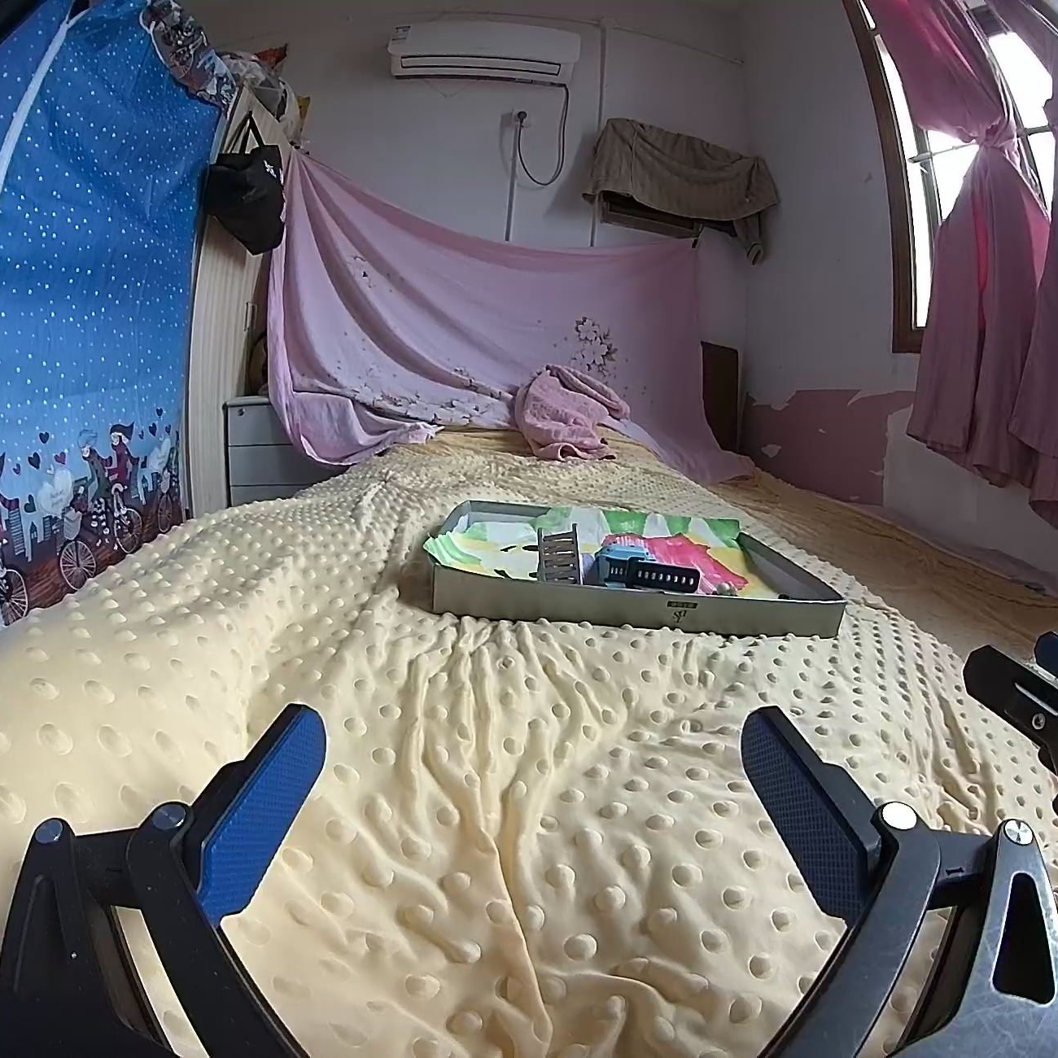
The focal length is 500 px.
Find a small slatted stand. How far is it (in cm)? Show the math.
Position in the image: (561, 556)
Edges: (556, 533), (559, 582)
Size in the image = sqrt((559 - 556)^2 + (582 - 533)^2) = 49 px
True size ≈ 3.7 cm
Distance = focal length * true size / size in the image = 500 * 3.7 / 49 = 37.8 cm
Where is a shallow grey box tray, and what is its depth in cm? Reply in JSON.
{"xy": [624, 613], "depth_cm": 35.6}
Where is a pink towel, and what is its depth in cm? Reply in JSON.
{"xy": [567, 412], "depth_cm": 139.7}
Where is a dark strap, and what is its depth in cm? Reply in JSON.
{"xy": [644, 574], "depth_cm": 35.5}
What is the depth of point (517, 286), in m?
1.686
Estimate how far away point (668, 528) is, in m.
0.589
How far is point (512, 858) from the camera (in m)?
0.172
